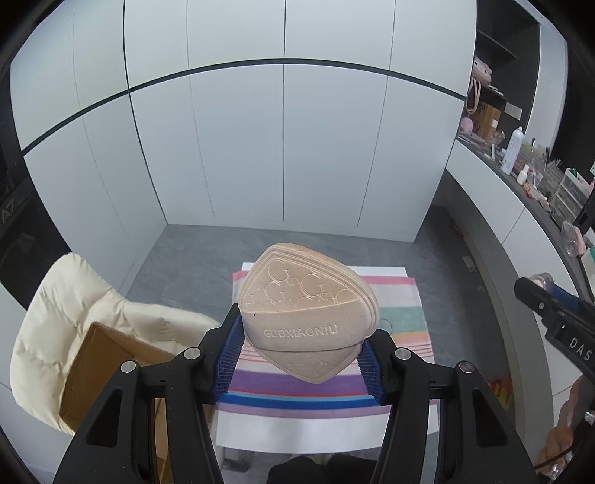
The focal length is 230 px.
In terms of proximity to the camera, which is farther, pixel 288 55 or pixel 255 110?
pixel 255 110

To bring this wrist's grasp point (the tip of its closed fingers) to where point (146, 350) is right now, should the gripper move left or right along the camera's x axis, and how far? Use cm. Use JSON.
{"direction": "left", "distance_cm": 31.7}

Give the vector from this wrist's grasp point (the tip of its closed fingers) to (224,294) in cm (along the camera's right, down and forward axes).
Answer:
(-37.8, 19.0, 103.2)

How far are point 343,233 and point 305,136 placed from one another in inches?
27.05

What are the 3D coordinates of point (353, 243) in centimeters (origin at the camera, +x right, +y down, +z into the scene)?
(37.3, -5.5, 144.3)

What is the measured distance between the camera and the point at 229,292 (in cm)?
117.5

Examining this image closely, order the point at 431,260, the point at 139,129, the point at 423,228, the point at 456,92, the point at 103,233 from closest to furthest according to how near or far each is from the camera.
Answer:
the point at 456,92
the point at 103,233
the point at 139,129
the point at 431,260
the point at 423,228

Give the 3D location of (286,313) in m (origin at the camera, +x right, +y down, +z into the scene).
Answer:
(-0.004, 0.025, 0.091)

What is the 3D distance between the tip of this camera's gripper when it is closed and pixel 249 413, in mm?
454

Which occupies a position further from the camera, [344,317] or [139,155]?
[139,155]

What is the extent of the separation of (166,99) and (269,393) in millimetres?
1363

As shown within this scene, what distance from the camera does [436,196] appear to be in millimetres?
1774

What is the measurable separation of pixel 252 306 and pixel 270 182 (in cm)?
122.4

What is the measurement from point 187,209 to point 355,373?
4.660 ft

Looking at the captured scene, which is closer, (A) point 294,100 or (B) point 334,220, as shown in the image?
(A) point 294,100

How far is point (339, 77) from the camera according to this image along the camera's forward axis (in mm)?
787

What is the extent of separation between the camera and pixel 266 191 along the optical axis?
4.217ft

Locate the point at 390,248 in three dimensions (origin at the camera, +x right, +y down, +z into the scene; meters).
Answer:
(0.626, -0.025, 1.423)

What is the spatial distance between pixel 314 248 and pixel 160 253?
102.2 cm

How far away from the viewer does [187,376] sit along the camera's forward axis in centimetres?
6.0

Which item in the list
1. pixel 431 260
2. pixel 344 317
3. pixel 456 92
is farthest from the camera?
pixel 431 260

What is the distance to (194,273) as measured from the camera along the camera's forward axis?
4.093 feet

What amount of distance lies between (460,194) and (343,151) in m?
1.303

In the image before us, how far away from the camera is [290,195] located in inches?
50.97

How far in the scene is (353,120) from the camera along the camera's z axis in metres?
0.936

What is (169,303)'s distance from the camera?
1101 mm

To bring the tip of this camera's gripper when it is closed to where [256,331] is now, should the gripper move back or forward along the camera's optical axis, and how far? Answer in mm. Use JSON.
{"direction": "back", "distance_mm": 29}
